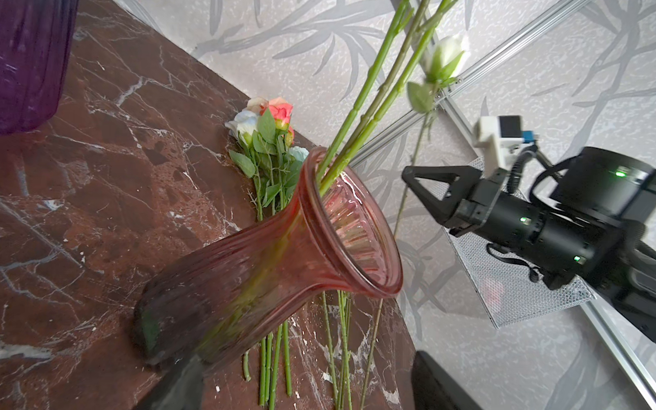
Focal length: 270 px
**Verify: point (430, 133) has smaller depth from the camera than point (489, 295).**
No.

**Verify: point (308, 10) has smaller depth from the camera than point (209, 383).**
No.

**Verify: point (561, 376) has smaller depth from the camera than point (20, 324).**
No.

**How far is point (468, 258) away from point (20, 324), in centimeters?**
74.4 centimetres.

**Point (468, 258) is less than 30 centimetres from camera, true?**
No.

